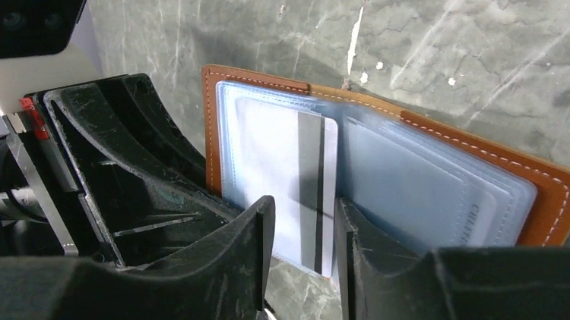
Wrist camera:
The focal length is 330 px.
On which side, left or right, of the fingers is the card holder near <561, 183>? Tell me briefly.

Right!

